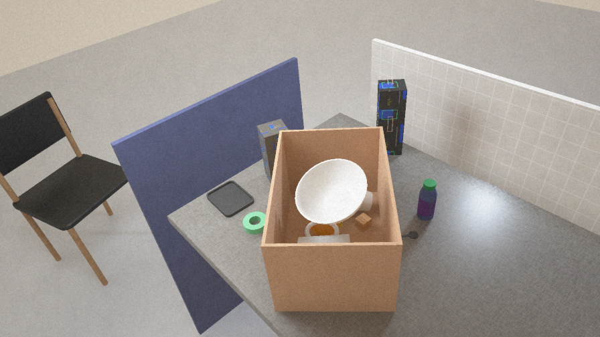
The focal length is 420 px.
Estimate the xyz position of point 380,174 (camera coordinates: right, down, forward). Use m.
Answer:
(0.205, 0.016, 1.060)

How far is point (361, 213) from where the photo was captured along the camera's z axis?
1078 millimetres

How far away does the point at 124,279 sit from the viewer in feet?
7.173

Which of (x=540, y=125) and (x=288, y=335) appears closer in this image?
(x=288, y=335)

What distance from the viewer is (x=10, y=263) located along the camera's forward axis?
234.0 cm

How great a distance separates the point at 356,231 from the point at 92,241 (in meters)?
1.918

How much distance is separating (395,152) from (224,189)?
0.534 m

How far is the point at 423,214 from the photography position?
1.074m

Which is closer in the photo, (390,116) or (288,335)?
(288,335)

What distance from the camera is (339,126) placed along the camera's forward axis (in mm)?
1452

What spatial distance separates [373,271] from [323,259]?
0.333 feet

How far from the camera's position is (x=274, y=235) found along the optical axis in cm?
90.4

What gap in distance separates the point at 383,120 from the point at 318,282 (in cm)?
57.1

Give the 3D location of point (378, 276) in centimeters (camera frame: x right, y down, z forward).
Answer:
(15.4, 21.2, 81.9)

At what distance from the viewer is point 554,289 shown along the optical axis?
2.960 feet

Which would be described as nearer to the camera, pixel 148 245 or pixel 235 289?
pixel 235 289

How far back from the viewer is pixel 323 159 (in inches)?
43.90
